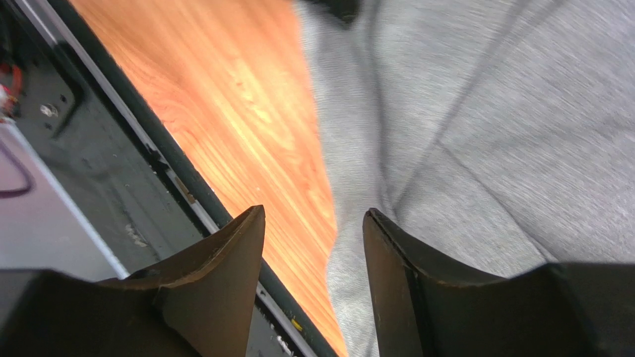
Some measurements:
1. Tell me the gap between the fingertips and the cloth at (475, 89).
Roughly 4.6 inches
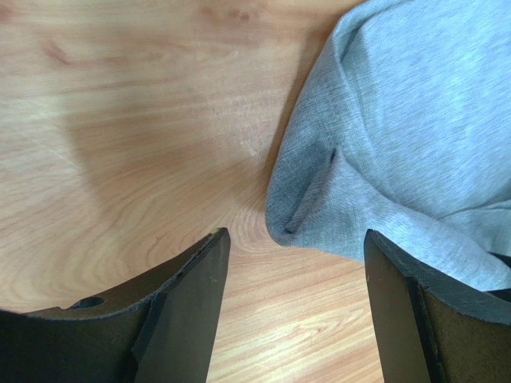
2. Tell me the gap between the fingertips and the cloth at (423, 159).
Roughly 4.7 inches
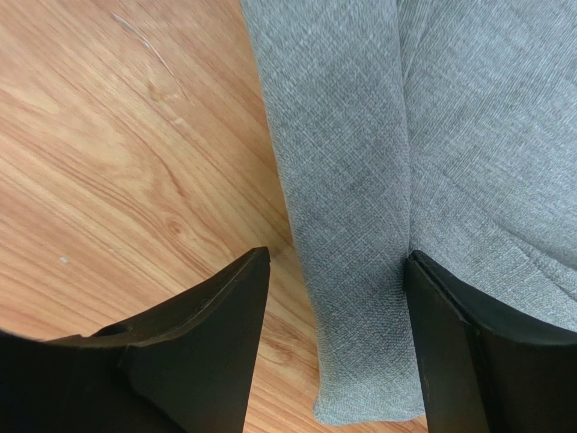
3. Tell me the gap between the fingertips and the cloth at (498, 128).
Roughly 3.2 inches
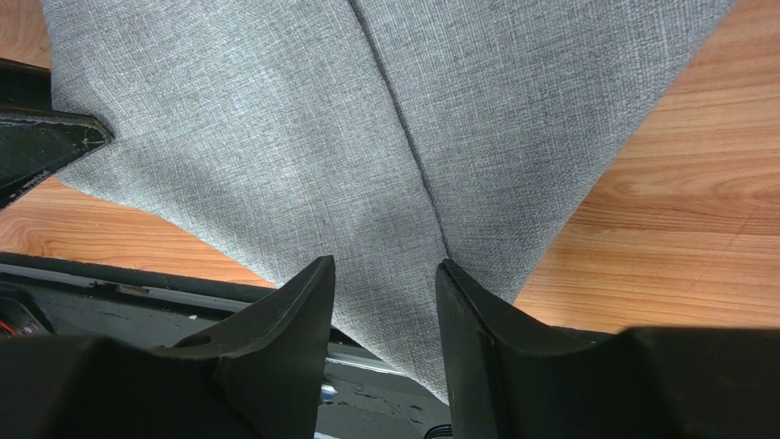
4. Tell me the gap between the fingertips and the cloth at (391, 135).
Roughly 1.9 inches
